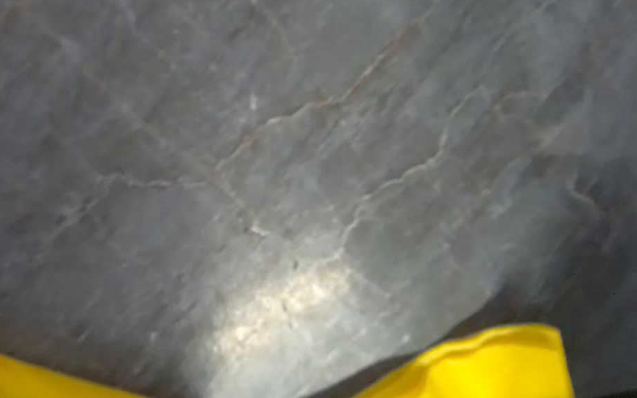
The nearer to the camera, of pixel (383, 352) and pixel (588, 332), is pixel (383, 352).
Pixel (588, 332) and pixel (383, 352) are 6 cm apart.
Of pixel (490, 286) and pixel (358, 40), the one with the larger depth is pixel (490, 286).
